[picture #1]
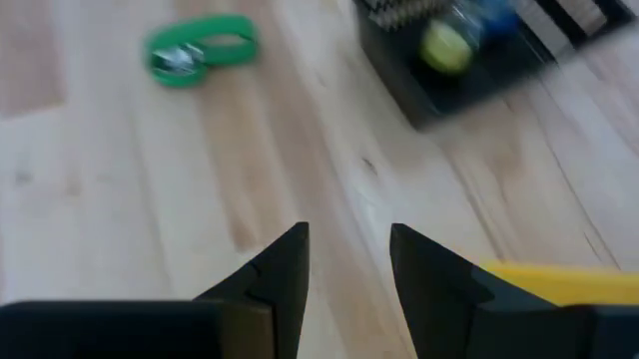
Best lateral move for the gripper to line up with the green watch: left.
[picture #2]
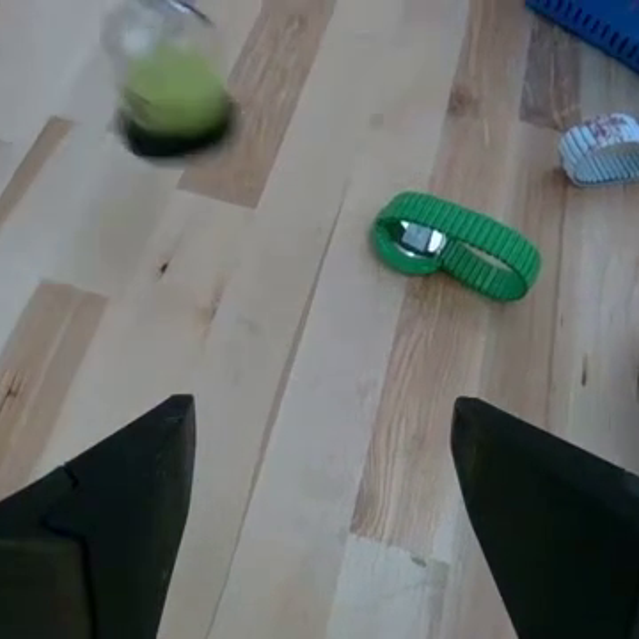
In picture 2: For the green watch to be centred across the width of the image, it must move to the left.
